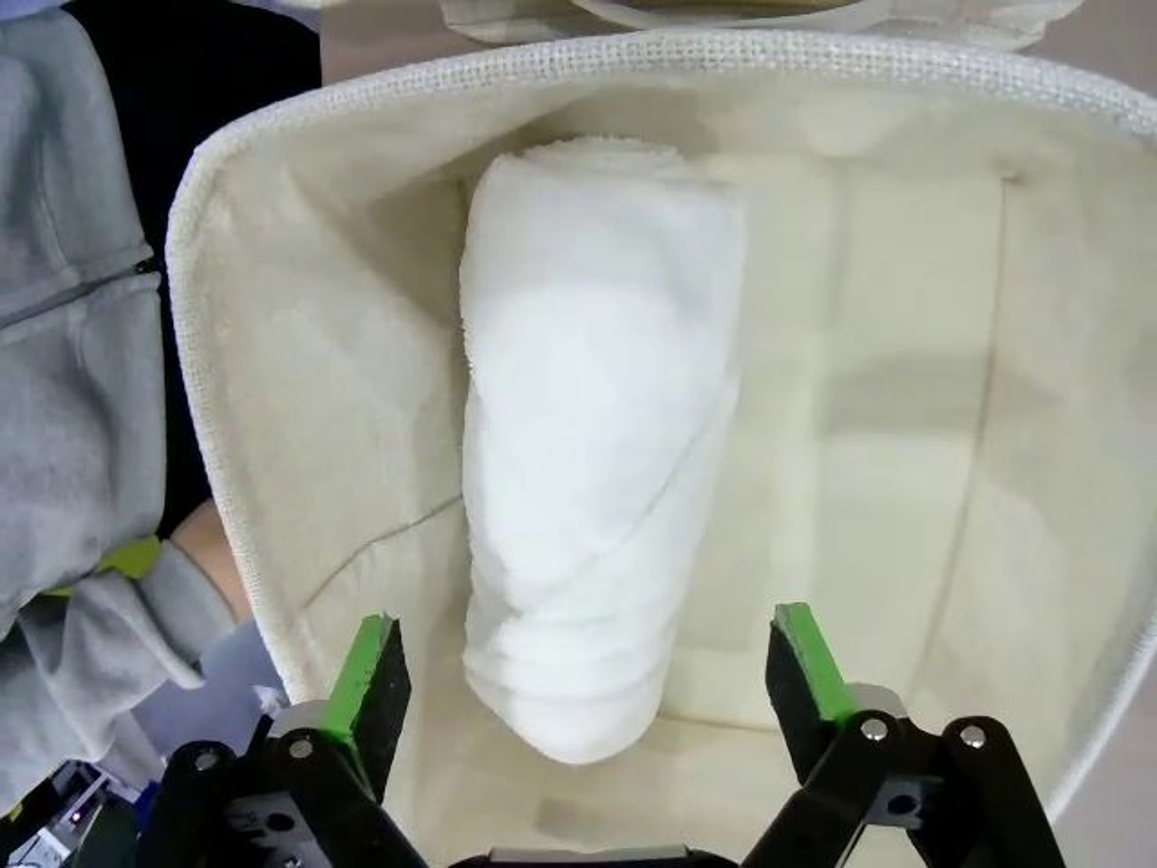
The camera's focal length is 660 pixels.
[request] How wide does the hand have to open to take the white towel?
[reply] 8.1 cm
